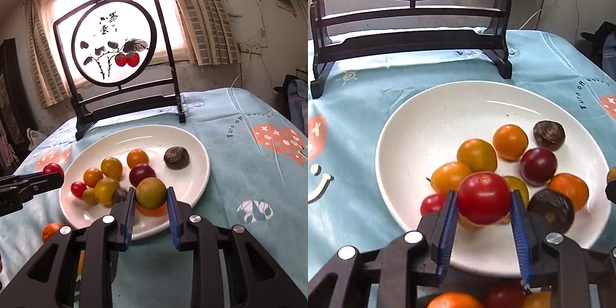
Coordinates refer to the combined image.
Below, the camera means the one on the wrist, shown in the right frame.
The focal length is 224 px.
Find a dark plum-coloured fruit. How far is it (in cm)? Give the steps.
Pixel: (538, 164)
Endpoints: (524, 153), (551, 178)
Span in pixels = √((551 − 524)² + (178 − 153)²) = 37 px
Physical span ≈ 3.8 cm
Depth = focal length × physical span / span in pixels = 224 × 3.8 / 37 = 23.0 cm
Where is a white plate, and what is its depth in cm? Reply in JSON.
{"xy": [425, 126], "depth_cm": 26.1}
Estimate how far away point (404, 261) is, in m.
0.06
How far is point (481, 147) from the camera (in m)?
0.21
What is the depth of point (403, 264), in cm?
6.1
